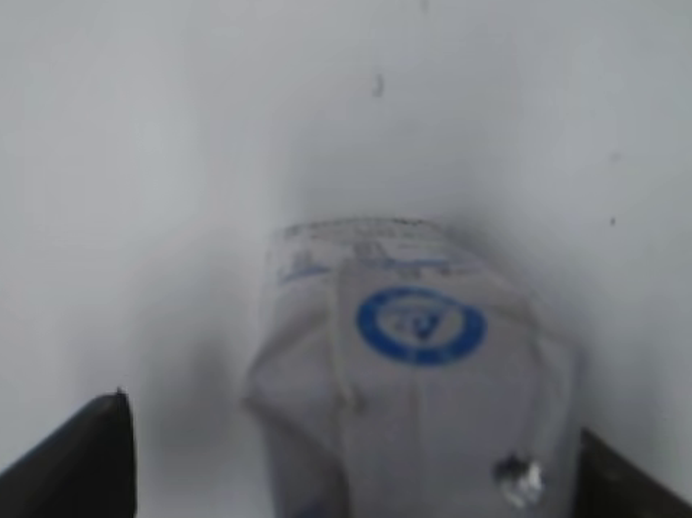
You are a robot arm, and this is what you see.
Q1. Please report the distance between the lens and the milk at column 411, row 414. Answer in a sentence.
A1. That's 7.9 cm.

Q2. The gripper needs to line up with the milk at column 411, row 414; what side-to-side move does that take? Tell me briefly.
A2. Maybe 1.0 cm right.

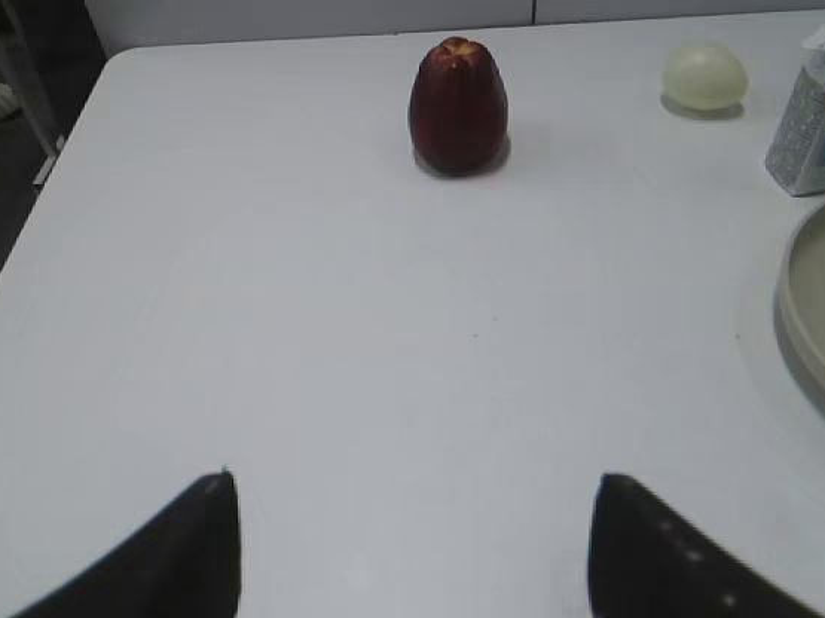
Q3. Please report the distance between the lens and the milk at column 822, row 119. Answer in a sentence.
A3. That's 41.3 cm.

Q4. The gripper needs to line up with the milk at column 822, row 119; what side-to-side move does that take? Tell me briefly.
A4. Maybe 23.4 cm right.

